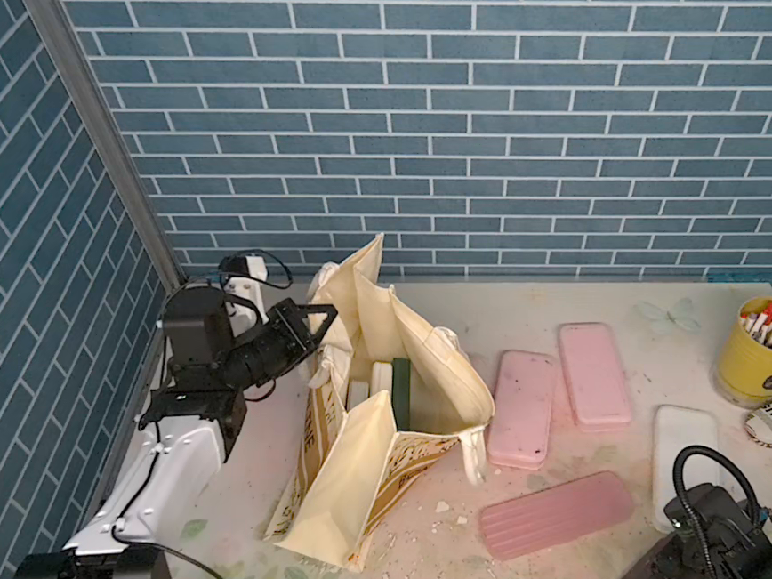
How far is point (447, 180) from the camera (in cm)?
110.2
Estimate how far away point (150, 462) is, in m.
0.542
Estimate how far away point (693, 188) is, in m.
1.116
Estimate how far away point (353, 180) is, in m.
1.105
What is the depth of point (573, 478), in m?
0.977
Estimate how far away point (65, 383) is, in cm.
93.3
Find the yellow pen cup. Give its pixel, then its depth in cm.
(769, 339), 101.6 cm
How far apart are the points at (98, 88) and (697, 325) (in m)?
1.041
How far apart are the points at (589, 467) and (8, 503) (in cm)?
77.4
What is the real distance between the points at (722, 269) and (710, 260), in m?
0.042
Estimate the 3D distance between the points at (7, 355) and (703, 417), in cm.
96.9
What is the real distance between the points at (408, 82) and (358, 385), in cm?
45.5
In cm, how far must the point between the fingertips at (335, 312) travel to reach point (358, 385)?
16.7
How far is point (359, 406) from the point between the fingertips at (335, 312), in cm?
17.5
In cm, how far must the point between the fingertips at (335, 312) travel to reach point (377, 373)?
17.6
